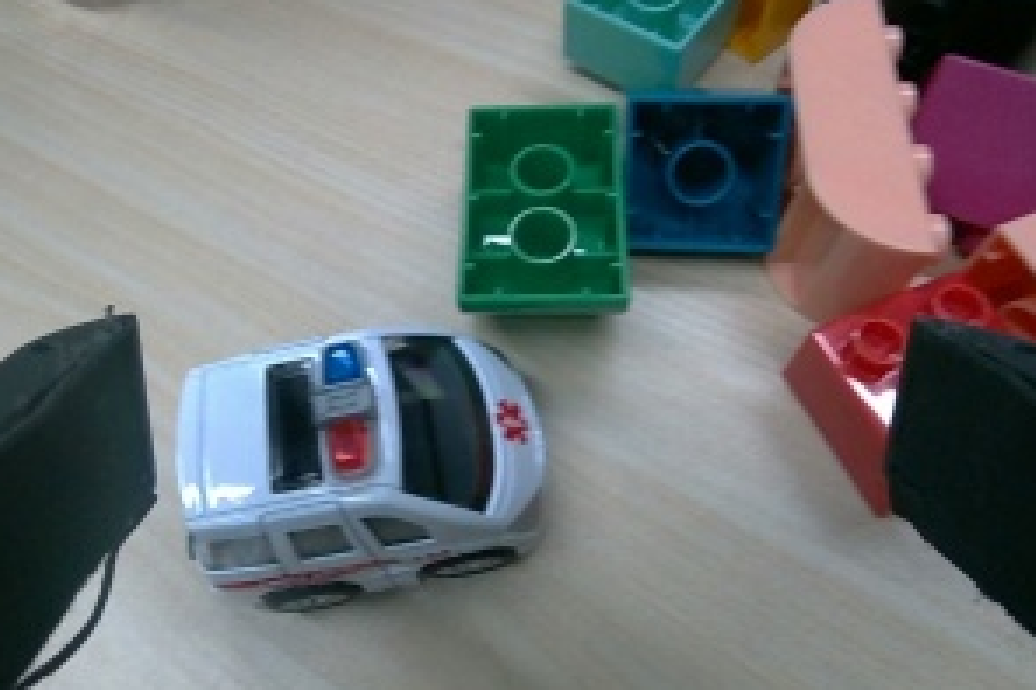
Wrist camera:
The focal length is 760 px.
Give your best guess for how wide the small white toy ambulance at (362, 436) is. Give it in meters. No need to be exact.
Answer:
0.06 meters.
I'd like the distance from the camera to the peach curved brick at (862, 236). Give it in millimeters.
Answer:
131 millimeters.
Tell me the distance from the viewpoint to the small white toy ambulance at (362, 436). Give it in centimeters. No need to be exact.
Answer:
12 centimeters.
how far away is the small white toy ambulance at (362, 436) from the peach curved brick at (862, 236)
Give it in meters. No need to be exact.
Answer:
0.09 meters.
